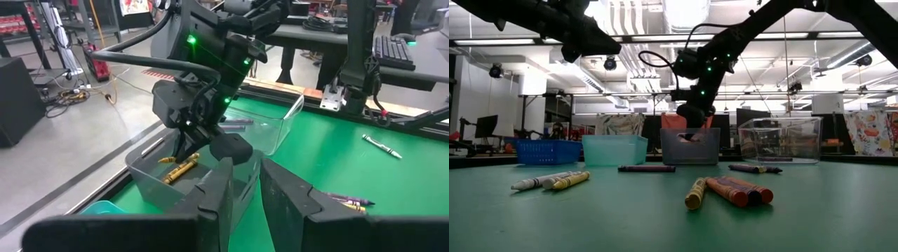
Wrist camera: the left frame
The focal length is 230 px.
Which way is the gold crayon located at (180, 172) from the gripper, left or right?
From what I can see, left.
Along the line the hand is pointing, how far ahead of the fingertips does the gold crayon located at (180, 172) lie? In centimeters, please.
27.9 centimeters.
